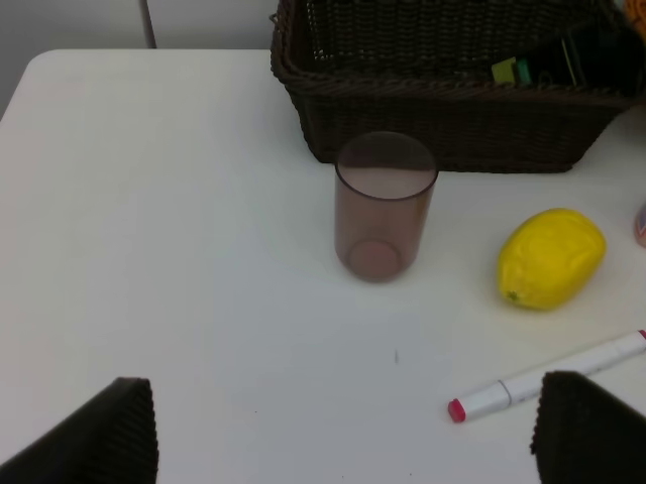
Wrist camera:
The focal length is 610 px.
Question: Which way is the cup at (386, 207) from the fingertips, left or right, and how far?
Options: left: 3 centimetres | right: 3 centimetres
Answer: right: 3 centimetres

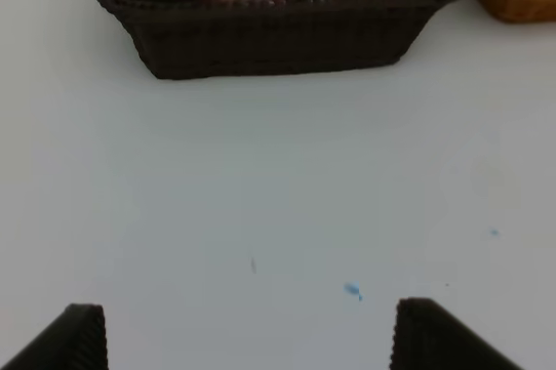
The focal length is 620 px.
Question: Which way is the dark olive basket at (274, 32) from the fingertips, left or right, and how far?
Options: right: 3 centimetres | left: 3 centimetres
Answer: right: 3 centimetres

